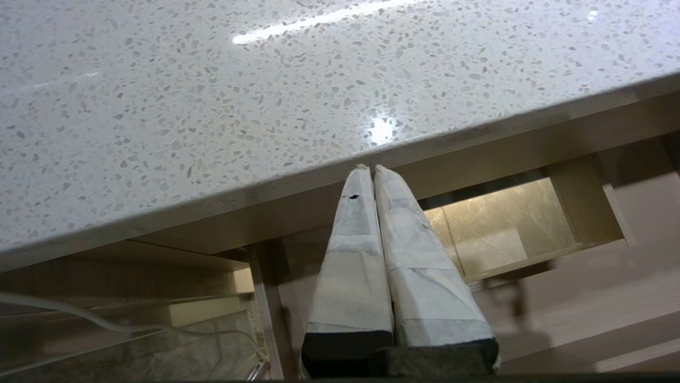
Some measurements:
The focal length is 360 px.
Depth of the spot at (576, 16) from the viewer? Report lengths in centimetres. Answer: ~22.0 centimetres
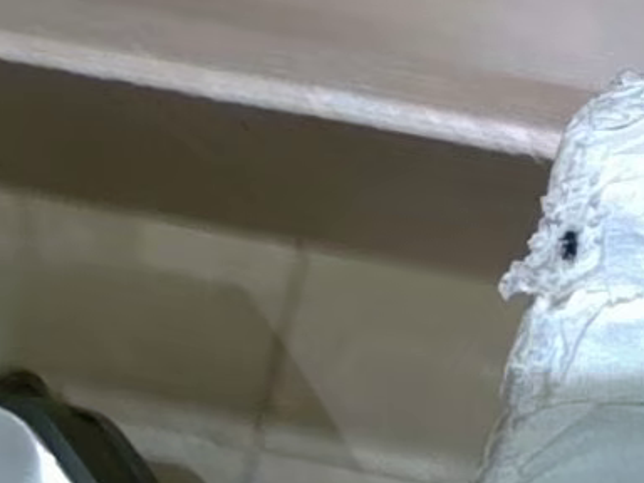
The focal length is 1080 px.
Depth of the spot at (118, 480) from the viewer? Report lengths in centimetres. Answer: ~46.7 centimetres
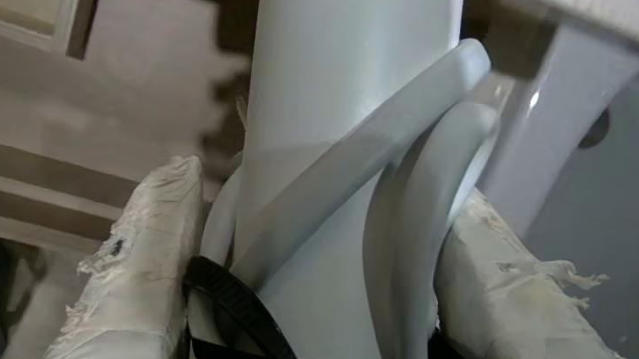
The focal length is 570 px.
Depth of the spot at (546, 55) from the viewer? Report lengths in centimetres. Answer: ~53.7 centimetres
